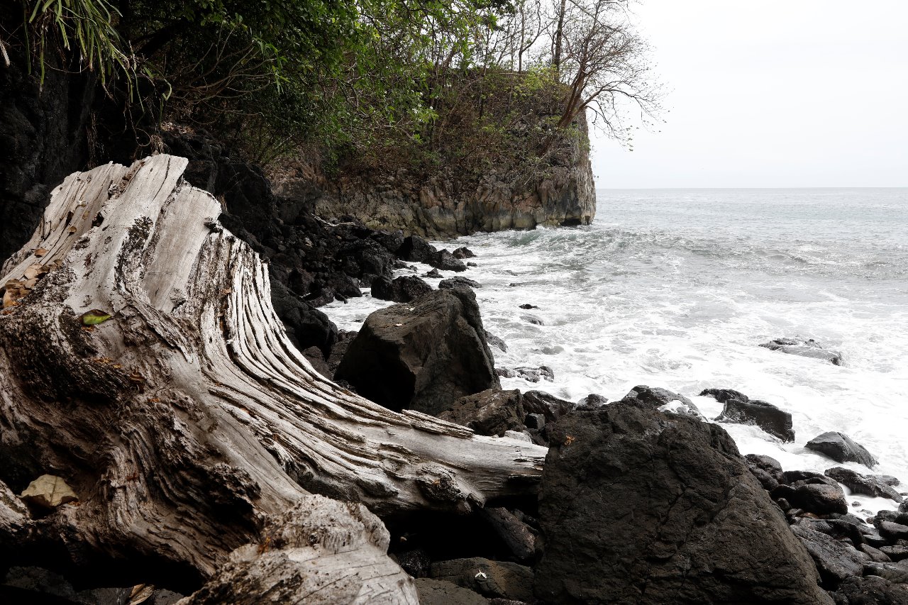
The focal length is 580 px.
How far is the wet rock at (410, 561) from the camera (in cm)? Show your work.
Opposite edges: (394, 558), (430, 558)
Actual span ≈ 16.2 cm
Span in the image = 430 − 394 = 36 px
Distance = focal length × actual span ÷ span in the image = 580 × 16.2 ÷ 36 = 261.0 cm
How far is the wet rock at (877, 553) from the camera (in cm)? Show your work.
Opposite edges: (860, 544), (891, 561)
Actual span ≈ 20.0 cm
Span in the image = √((891 − 860)² + (561 − 544)²) = 35 px
Distance = focal length × actual span ÷ span in the image = 580 × 20.0 ÷ 35 = 331.4 cm
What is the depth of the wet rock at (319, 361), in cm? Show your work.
Opposite edges: (307, 348), (332, 379)
Actual span ≈ 35.5 cm
Span in the image = √((332 − 307)² + (379 − 348)²) = 40 px
Distance = focal length × actual span ÷ span in the image = 580 × 35.5 ÷ 40 = 514.8 cm
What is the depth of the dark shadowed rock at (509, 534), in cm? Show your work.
Opposite edges: (487, 507), (530, 559)
Actual span ≈ 32.8 cm
Span in the image = √((530 − 487)² + (559 − 507)²) = 67 px
Distance = focal length × actual span ÷ span in the image = 580 × 32.8 ÷ 67 = 283.9 cm
